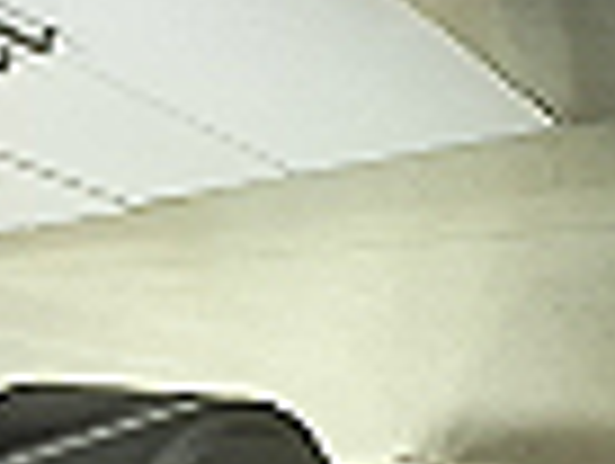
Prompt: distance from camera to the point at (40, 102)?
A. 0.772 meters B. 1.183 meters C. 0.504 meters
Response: B

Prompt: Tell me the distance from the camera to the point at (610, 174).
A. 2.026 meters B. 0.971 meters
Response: B

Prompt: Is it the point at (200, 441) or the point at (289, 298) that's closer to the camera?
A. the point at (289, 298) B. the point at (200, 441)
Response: B

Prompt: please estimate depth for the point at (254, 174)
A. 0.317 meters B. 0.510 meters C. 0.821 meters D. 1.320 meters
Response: D

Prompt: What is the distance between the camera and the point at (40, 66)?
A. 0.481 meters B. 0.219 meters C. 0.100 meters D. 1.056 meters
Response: D

